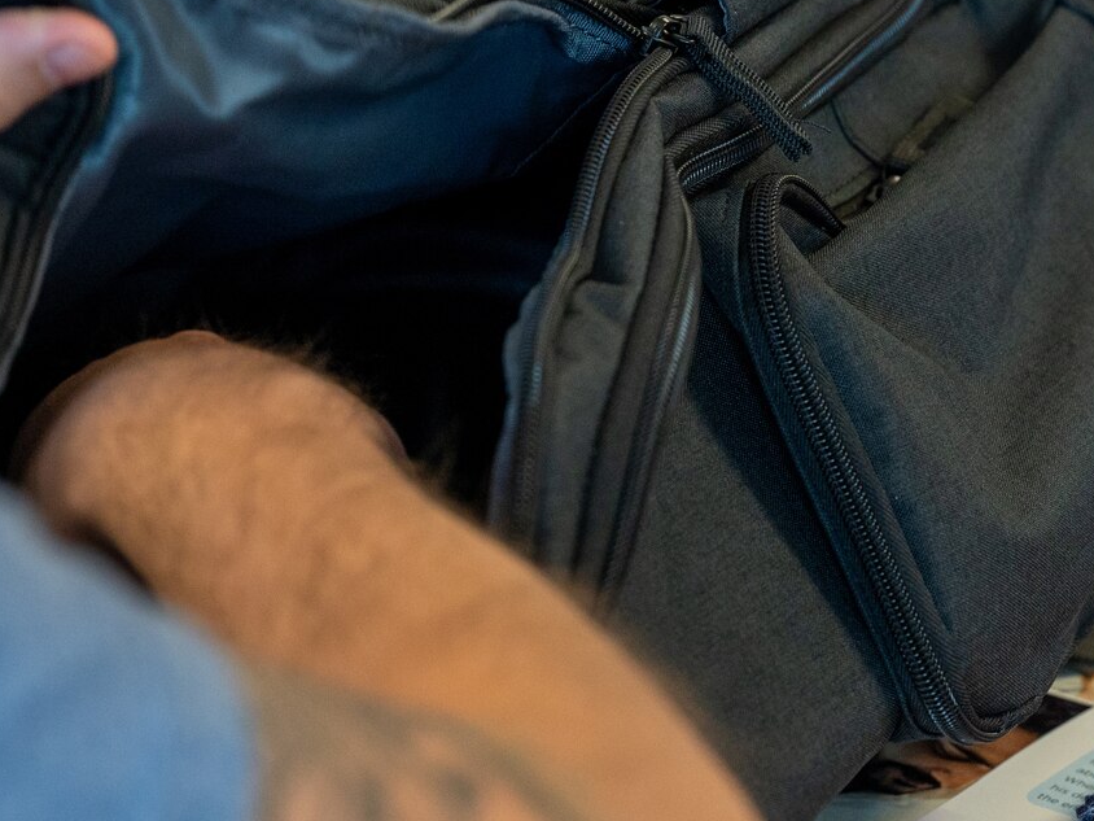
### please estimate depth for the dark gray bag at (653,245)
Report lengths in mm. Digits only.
873

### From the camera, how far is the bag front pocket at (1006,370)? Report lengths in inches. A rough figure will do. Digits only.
37

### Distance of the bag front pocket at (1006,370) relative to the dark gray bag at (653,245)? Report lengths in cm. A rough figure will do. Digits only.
11

